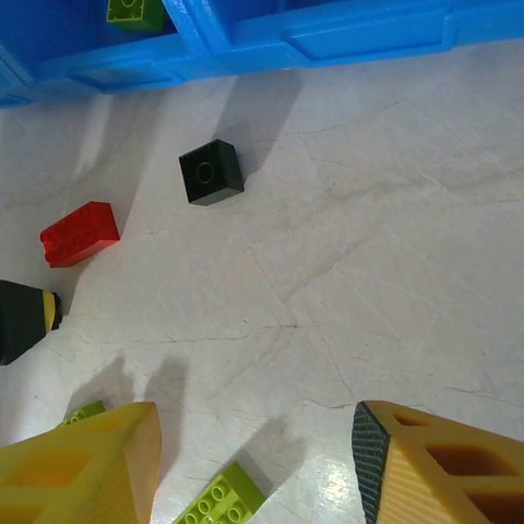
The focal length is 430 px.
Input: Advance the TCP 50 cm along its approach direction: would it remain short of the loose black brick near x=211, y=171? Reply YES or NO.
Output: NO
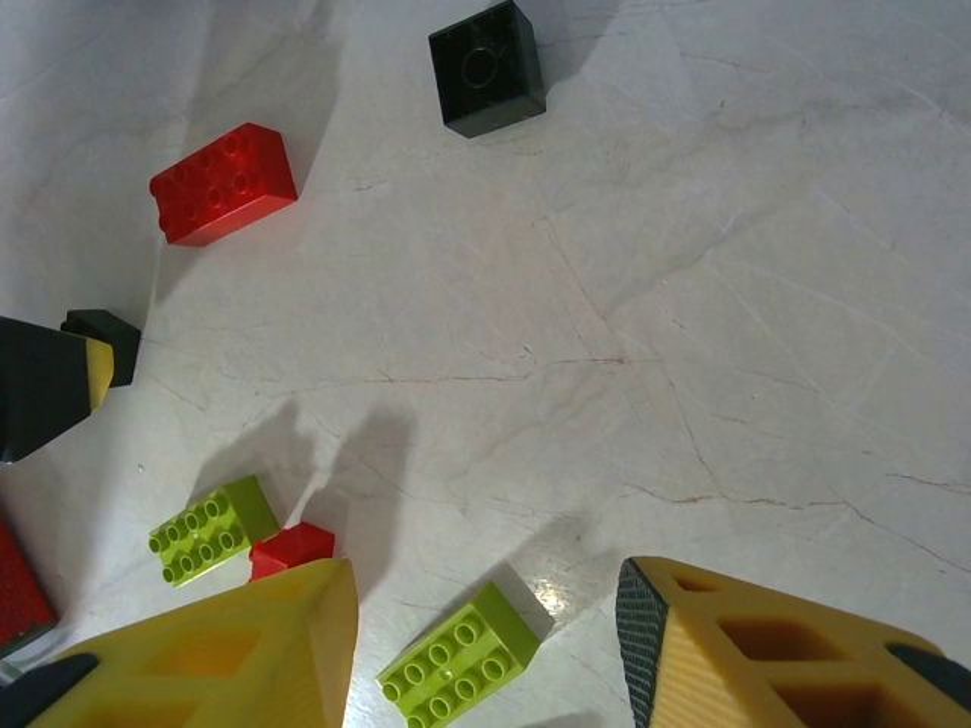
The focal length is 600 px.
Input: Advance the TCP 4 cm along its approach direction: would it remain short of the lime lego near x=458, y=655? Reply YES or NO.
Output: YES
